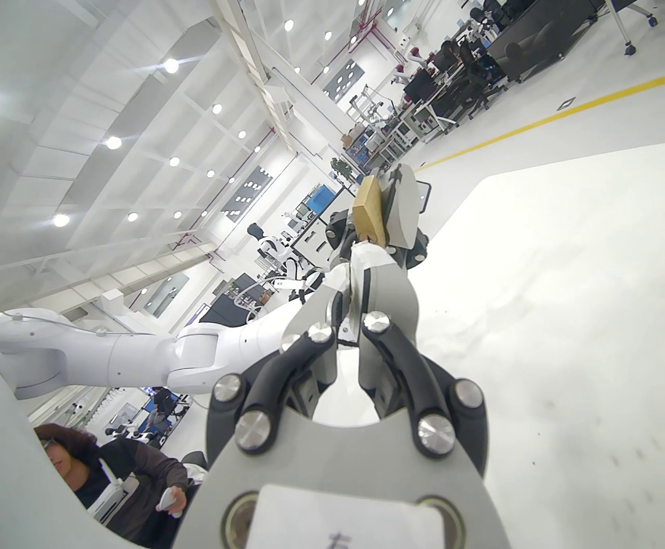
> Tell me the distance from the camera to the table seen at (545, 250). Reply in plain English.
It's about 1.1 feet away.
> Tell me the distance from the camera to the padlock seen at (368, 214). Reply in plain English.
It's about 0.6 feet away.
> Tell me the distance from the camera to point (437, 303). Reply in plain English.
It's about 1.4 feet away.
> Tell me the distance from the camera to point (244, 208). Reply in plain English.
It's about 21.7 feet away.
> Tell me the distance from the camera to point (207, 120). Reply in plain English.
It's about 16.4 feet away.
> Tell me the distance from the camera to point (107, 33). Reply in plain English.
It's about 7.7 feet away.
